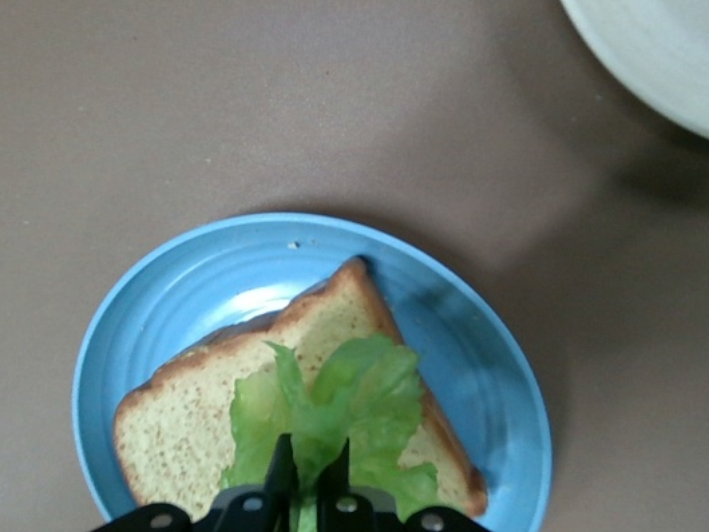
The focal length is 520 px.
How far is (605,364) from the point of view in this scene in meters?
0.208

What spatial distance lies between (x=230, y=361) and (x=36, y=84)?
0.146 m

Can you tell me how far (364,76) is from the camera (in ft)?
0.649

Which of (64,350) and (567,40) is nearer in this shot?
(567,40)

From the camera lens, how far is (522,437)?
0.654 feet

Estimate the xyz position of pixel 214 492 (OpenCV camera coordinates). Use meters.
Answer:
(-0.059, 0.096, 0.216)

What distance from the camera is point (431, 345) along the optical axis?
208mm

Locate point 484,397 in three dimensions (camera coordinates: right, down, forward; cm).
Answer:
(5.3, 5.3, 20.8)

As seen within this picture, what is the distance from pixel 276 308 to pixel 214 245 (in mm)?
36

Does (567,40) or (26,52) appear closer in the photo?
(567,40)

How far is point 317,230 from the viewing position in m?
0.192

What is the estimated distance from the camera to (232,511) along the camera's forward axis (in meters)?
0.114

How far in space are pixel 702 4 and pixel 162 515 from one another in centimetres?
21.4

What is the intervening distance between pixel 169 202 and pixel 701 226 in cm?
20.9

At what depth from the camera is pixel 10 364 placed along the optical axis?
25.8 cm

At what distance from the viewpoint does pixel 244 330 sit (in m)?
0.204

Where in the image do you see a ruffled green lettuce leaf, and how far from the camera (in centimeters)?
[347, 412], 15.1 centimeters

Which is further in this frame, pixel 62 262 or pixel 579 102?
pixel 62 262
